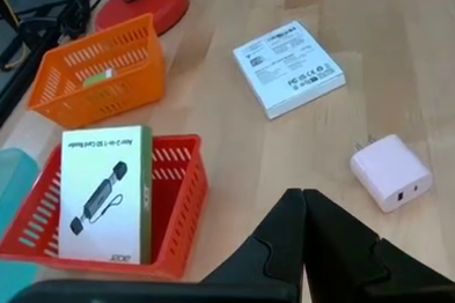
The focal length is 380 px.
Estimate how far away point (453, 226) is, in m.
0.263
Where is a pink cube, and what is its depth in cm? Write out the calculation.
Pixel: (390, 171)
Endpoints: (370, 143), (411, 198)
Apparent span = √((411 − 370)² + (198 − 143)²) = 69 px
Actual span ≈ 5.0 cm
Depth = focal length × actual span ÷ apparent span = 380 × 5.0 ÷ 69 = 27.5 cm
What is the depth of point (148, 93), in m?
0.431
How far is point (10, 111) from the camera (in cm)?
52.5
